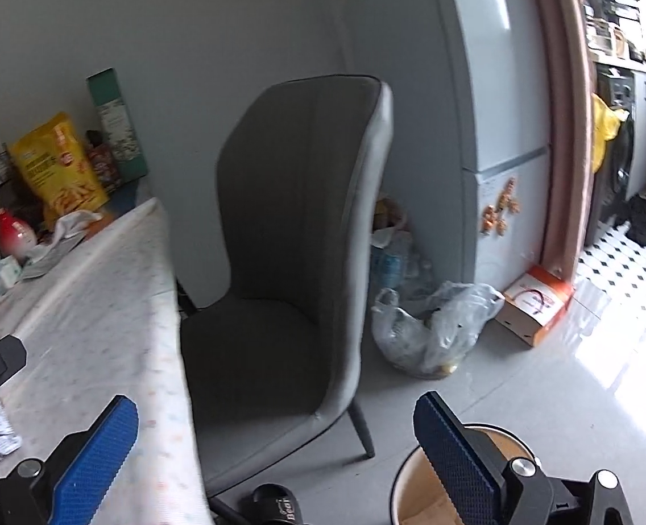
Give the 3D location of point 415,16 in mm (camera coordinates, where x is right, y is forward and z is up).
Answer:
(256, 702, 621)

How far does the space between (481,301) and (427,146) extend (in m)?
0.46

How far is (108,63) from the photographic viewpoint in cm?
78.6

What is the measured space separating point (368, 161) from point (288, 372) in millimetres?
398

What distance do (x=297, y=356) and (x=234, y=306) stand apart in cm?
23.4

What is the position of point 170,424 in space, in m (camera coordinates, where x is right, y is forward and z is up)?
(-0.117, 0.234, -0.126)

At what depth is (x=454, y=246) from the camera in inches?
40.42

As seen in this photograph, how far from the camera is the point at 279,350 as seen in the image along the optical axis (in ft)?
2.15

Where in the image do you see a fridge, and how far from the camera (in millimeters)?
(473, 94), 711 millimeters

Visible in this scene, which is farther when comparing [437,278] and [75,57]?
[437,278]

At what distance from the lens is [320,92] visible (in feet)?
1.80

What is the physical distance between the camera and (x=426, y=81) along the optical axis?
81.1 cm

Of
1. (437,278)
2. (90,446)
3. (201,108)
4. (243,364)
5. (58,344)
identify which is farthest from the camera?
(437,278)

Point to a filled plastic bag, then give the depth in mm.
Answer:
[434,327], 958 mm

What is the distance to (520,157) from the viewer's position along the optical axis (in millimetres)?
894

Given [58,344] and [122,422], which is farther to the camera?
[58,344]

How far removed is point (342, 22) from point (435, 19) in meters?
0.39

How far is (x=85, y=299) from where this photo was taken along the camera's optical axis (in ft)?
1.30

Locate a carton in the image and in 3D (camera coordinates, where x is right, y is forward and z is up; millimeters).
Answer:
(539, 304), at (756, 1037, -123)

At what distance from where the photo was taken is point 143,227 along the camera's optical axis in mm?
549

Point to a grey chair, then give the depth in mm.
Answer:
(303,270), 676 mm
